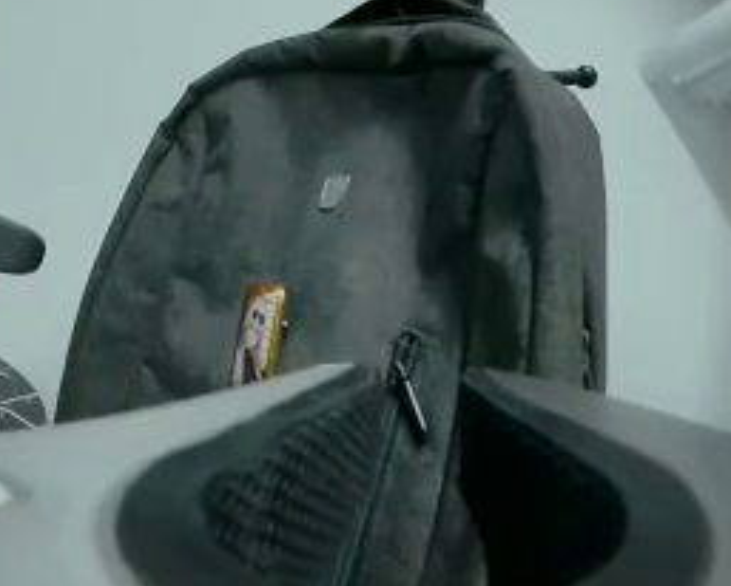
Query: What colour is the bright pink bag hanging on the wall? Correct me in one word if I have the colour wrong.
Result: Grey
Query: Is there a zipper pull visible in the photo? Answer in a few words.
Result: Yes, there is one.
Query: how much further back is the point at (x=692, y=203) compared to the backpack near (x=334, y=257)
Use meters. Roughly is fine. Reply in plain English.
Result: 0.96 meters.
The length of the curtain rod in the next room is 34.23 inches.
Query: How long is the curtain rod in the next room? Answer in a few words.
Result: 34.23 inches
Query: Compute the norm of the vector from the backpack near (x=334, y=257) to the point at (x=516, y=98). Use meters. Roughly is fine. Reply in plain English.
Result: Estimated: 0.12 meters.
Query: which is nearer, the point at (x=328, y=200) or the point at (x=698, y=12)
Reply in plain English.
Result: The point at (x=328, y=200) is closest.
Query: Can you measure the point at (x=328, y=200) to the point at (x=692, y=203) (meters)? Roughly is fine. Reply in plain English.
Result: approx 1.48 meters
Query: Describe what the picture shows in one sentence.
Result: A dark backpack hangs in front of a pale wall, seen from below between two gripper fingers with dark pads.
